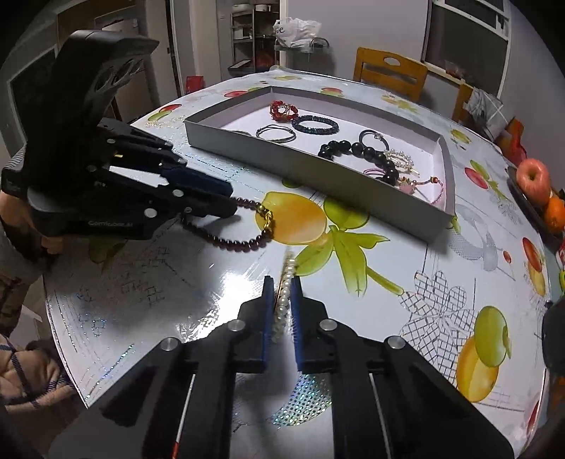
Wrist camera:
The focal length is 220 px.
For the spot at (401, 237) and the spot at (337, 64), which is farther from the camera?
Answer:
the spot at (337, 64)
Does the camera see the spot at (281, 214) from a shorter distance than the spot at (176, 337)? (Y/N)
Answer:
N
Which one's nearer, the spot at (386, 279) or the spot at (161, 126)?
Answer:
the spot at (386, 279)
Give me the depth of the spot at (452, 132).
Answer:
35.1 centimetres
